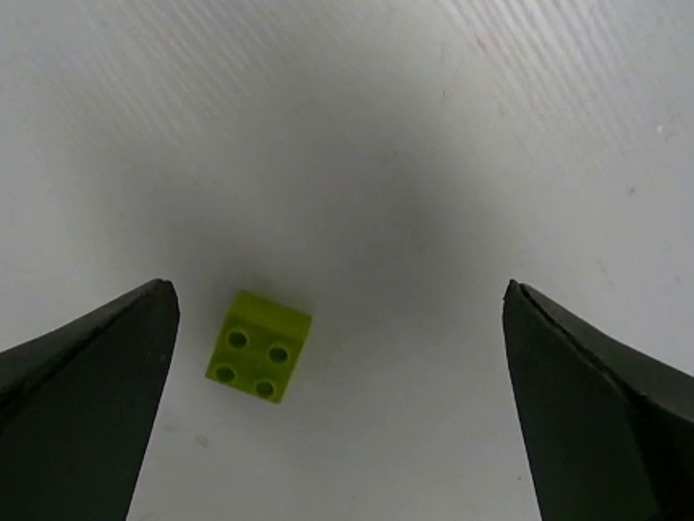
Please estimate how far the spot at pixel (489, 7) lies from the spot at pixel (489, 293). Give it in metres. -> 0.107 m.
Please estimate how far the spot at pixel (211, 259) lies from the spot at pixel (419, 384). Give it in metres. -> 0.100 m.
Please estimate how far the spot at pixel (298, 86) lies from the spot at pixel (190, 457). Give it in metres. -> 0.172 m.
